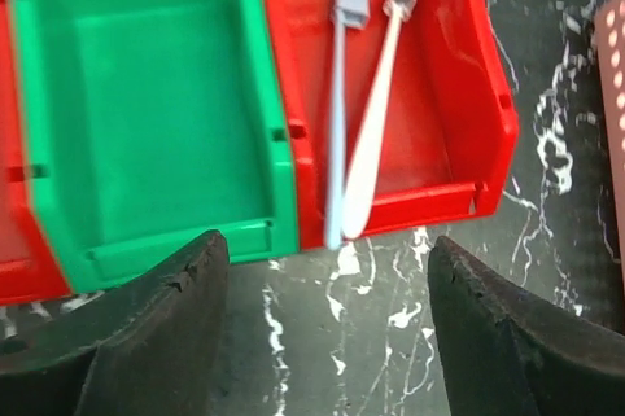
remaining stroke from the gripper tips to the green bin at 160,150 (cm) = 15
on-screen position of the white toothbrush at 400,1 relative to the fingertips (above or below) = above
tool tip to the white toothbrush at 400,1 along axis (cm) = 24
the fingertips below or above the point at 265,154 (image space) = below
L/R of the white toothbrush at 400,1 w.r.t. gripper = right
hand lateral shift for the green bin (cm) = left: 10
